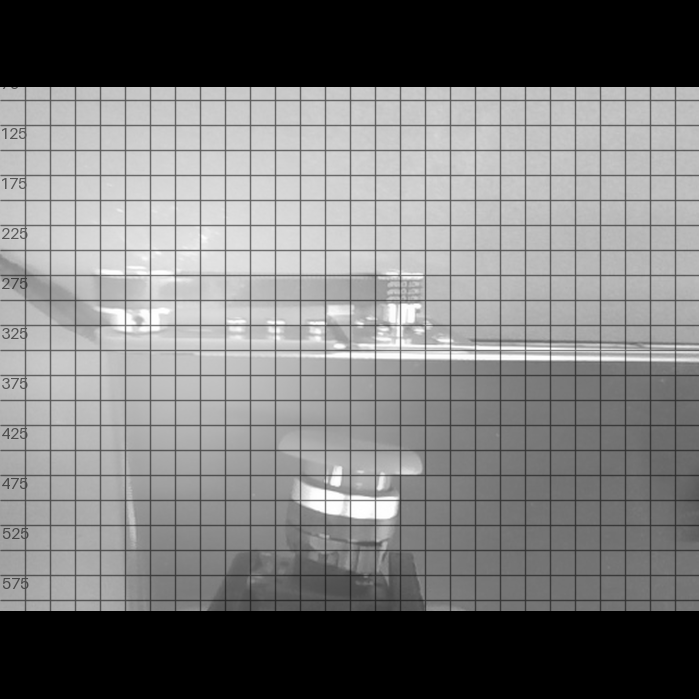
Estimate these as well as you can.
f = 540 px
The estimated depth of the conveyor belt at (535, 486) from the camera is 9 inches.
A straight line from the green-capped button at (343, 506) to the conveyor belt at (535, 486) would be 5 inches long.
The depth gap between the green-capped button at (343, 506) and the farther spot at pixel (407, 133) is 5 inches.
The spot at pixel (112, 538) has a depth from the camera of 11 inches.
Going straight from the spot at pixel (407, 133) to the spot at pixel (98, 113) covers 5 inches.
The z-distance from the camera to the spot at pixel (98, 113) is 9 inches.
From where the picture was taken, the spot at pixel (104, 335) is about 7 inches away.
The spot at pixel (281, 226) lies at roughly 10 inches from the camera.
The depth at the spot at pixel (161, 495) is 8 inches.
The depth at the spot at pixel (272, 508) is 8 inches.
